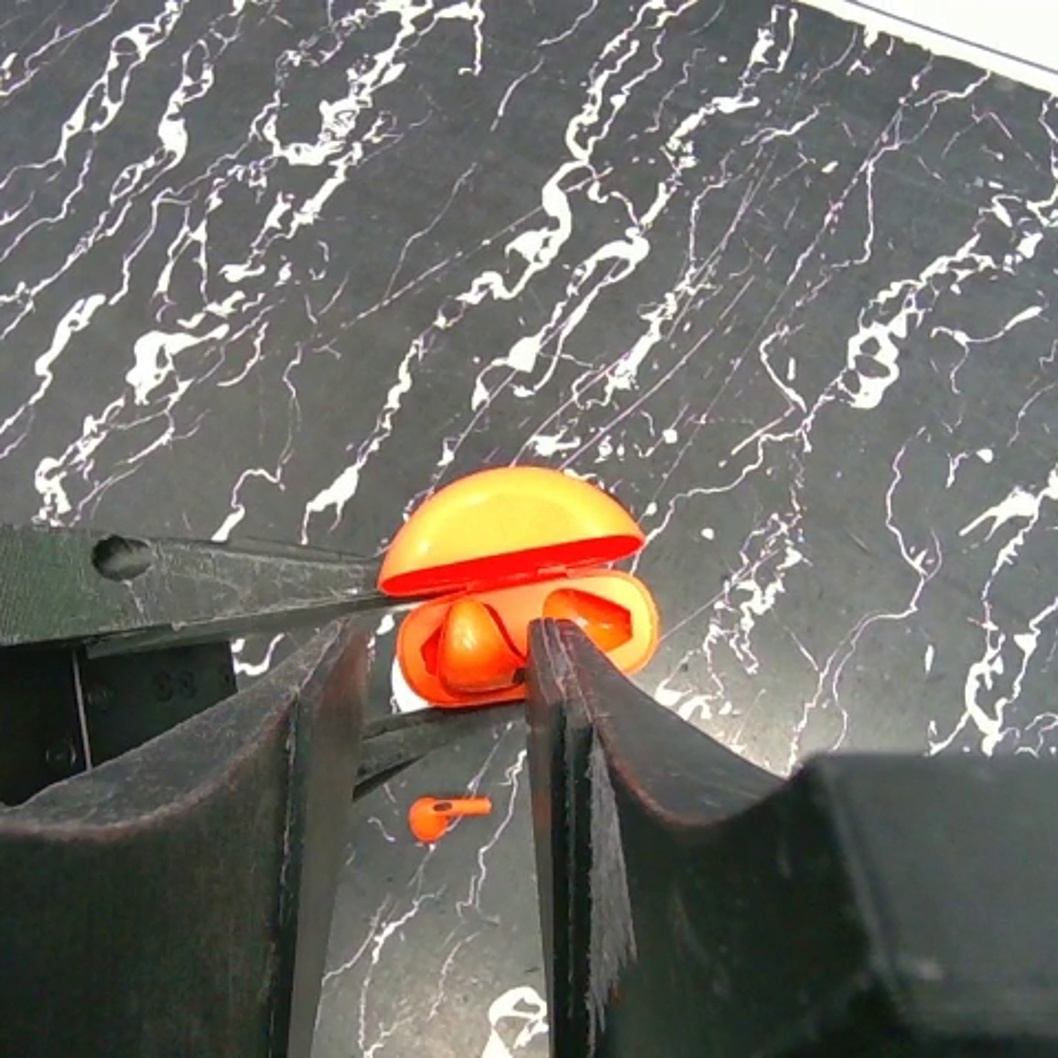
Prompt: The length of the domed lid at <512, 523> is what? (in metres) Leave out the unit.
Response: 0.040

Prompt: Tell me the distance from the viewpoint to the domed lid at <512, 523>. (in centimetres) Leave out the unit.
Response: 14.6

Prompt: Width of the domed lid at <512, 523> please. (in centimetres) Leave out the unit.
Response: 2.0

